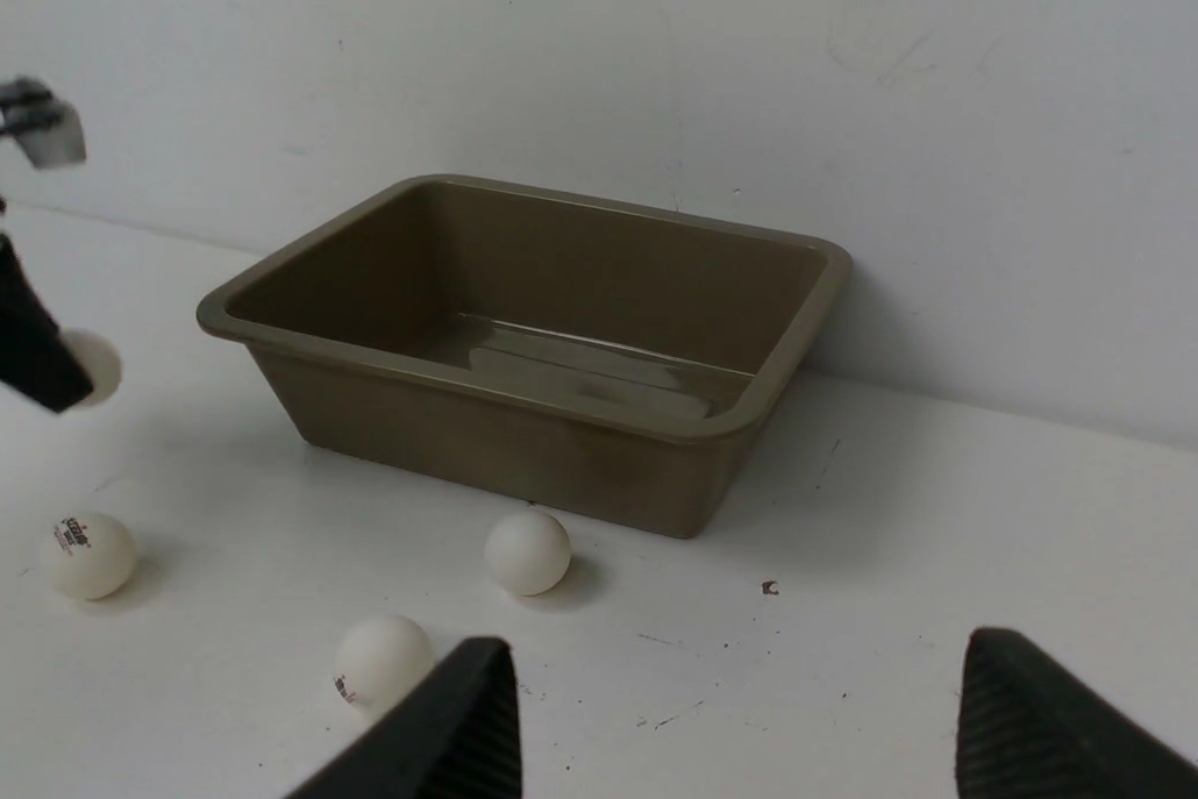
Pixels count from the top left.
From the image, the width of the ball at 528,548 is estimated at 3.9 cm.
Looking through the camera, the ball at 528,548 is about 49.5 cm away.
